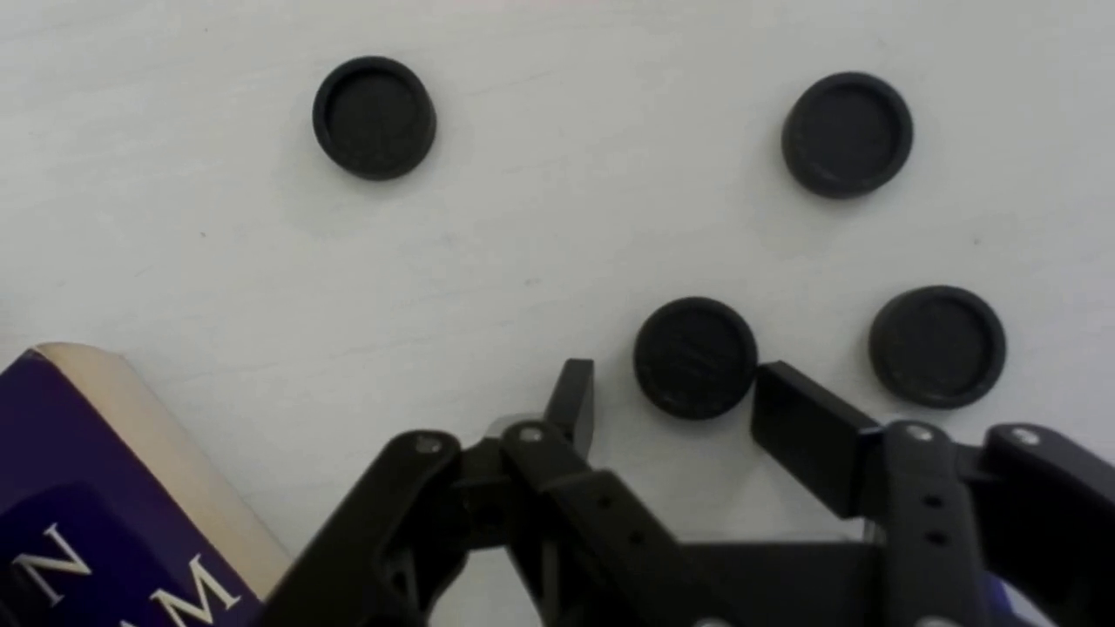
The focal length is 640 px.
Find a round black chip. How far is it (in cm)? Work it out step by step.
Pixel: (938, 338)
Edge pixels: (937, 286), (937, 407)
Span in pixels = 407 - 286 = 121 px
Physical span ≈ 3.0 cm
Depth = focal length × physical span / span in pixels = 640 × 3.0 / 121 = 15.9 cm
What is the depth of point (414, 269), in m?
0.173
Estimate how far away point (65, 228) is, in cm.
17.8
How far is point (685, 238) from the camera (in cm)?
16.9
